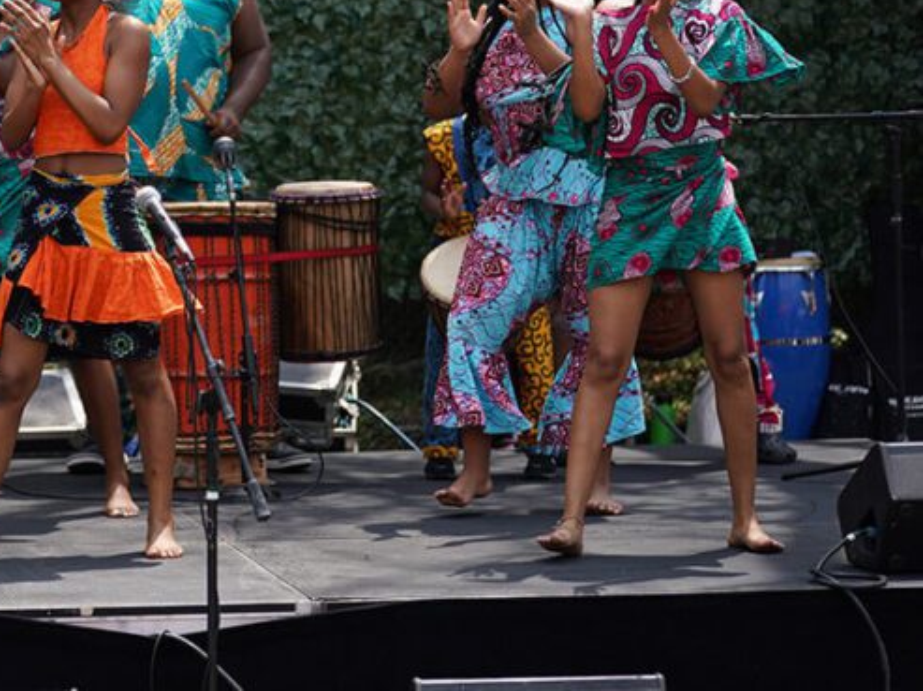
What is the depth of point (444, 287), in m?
15.36
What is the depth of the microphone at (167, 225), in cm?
1082.4
